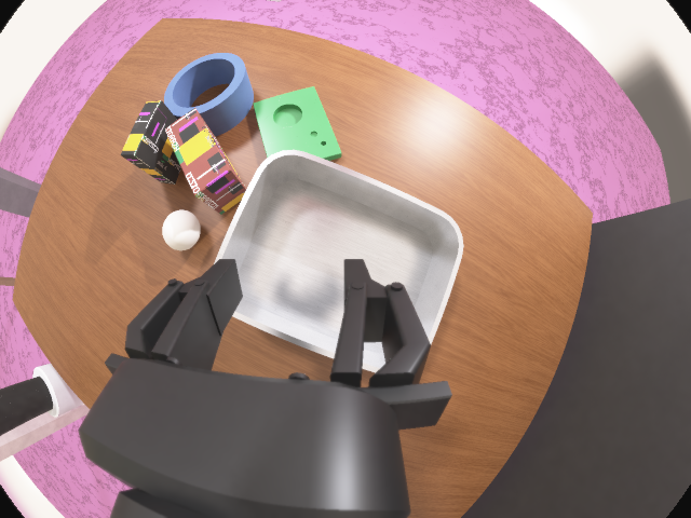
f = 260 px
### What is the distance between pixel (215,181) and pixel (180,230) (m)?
0.060

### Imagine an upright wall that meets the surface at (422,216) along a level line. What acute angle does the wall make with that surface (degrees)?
0

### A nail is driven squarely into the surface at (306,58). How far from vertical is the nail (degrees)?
0

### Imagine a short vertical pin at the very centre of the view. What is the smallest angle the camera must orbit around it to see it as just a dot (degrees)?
7

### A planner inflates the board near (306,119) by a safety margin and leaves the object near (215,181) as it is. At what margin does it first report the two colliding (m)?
0.029

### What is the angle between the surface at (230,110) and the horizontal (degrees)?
90

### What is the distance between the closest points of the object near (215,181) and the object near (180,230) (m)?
0.020

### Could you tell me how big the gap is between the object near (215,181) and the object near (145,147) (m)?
0.006

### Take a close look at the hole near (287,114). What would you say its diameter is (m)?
0.033

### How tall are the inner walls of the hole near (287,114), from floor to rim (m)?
0.008

